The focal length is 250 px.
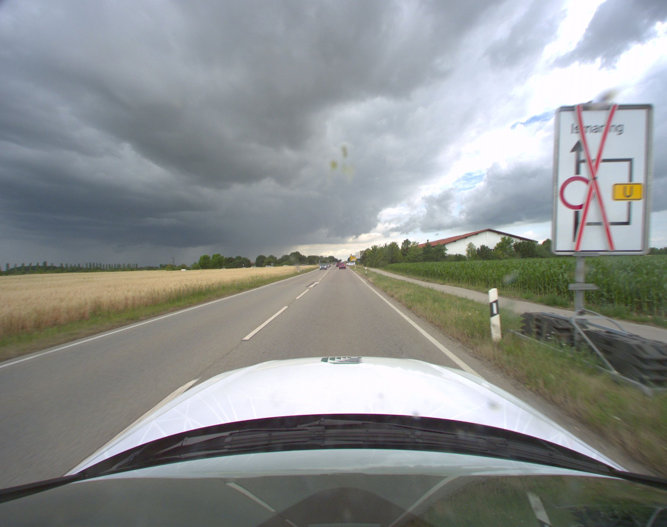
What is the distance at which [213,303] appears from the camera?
10.8m

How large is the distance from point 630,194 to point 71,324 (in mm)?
11983

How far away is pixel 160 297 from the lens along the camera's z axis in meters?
11.2

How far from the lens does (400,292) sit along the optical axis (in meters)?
11.1

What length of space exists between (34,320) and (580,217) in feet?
38.9

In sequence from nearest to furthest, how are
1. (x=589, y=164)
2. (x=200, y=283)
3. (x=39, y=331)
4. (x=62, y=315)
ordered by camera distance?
(x=589, y=164) → (x=39, y=331) → (x=62, y=315) → (x=200, y=283)

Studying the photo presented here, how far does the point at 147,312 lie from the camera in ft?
27.9

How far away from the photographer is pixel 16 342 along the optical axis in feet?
17.7

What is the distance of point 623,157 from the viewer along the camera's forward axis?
3.44m

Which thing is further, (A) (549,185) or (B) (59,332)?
(B) (59,332)

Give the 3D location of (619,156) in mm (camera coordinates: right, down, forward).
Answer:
(3900, -1443, 3455)

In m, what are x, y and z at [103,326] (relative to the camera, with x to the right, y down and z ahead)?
(-6.38, 1.73, 6.79)

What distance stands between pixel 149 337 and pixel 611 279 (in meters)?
13.8

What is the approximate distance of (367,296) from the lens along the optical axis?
11.5 metres

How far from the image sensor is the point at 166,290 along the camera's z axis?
38.0 ft

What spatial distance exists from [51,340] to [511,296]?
51.4ft

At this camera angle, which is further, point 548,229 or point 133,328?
point 133,328

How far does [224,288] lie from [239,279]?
4287 mm

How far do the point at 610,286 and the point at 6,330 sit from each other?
17.4m

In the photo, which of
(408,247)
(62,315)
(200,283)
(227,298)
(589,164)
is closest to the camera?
(589,164)

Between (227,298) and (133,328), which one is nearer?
(133,328)

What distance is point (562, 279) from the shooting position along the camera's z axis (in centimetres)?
1058

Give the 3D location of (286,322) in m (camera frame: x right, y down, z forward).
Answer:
(-1.36, 1.58, 6.60)
